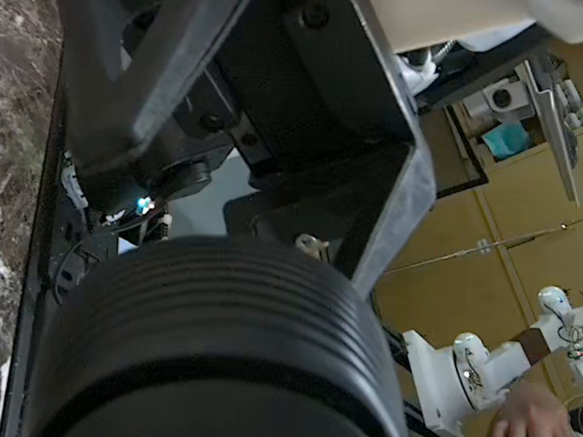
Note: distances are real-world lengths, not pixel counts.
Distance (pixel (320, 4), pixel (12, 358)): 13in.
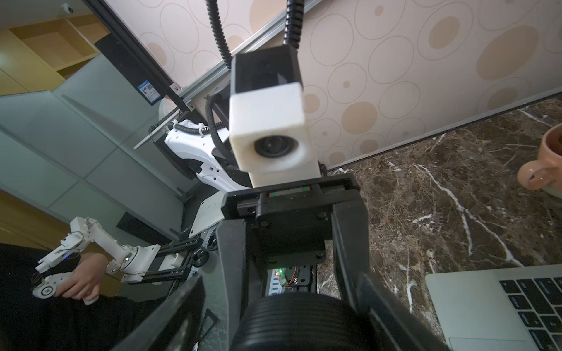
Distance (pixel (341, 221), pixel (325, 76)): 20in.
